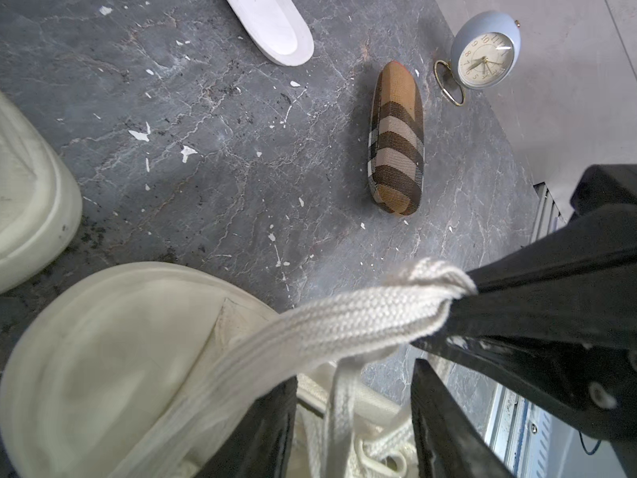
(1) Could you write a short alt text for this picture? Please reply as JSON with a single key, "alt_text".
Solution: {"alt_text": "A close-up from a gripper's camera showing white laces and pale shoes on a worn grey surface, with other small items nearby."}
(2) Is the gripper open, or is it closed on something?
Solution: Closed on a white lace
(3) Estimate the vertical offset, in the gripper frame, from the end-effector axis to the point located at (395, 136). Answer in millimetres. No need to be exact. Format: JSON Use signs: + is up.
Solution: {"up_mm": 48}
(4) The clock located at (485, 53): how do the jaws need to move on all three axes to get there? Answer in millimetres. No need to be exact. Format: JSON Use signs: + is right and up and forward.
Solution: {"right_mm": 177, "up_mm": 121, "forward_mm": 358}
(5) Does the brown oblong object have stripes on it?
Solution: Yes, it does.
